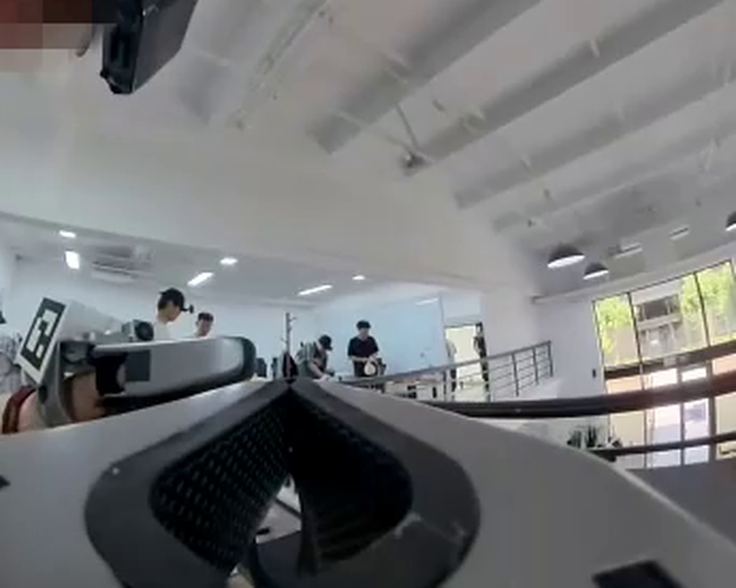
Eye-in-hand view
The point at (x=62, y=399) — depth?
0.170 meters
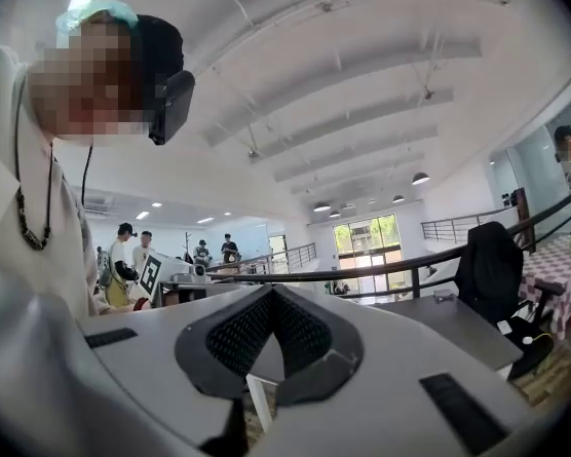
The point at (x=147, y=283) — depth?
0.187 meters
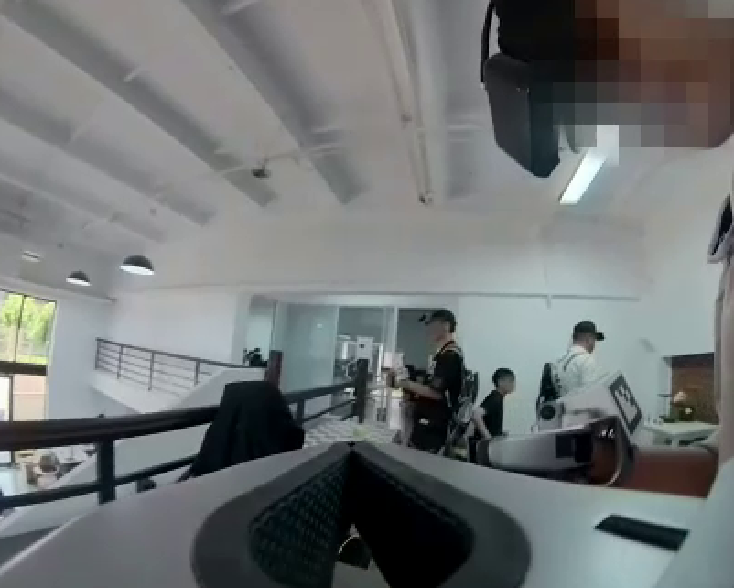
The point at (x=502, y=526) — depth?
0.050 meters
